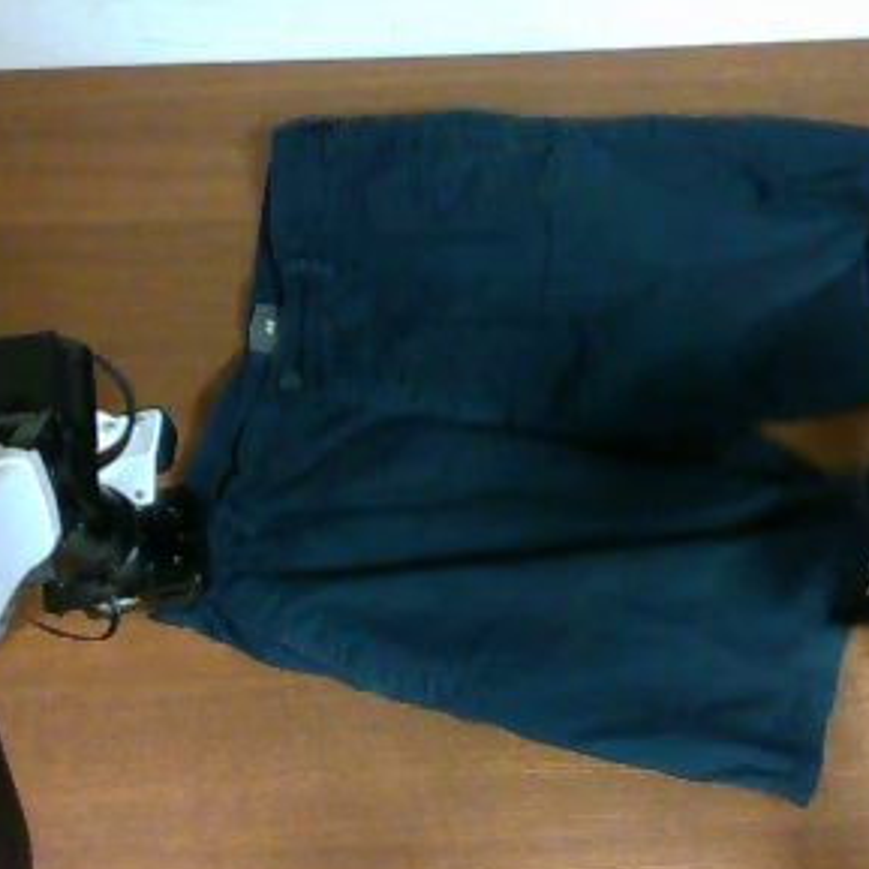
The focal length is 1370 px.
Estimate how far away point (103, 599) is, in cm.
83.8
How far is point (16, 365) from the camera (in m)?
0.754
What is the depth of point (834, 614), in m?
0.871
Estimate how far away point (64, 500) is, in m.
0.686
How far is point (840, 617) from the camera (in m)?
0.862
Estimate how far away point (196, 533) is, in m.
0.839
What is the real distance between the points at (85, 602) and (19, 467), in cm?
22.1
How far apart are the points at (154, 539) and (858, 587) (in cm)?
43.6
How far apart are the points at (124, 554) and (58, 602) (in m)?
0.077
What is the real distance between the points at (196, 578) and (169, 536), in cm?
3.4
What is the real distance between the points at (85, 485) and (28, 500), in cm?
6.4
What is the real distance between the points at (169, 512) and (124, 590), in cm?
5.5
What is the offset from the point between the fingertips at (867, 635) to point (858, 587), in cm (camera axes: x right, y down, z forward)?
-1.3, -3.4, -3.0
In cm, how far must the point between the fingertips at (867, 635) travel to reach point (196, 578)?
42.8
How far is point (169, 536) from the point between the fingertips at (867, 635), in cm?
44.9
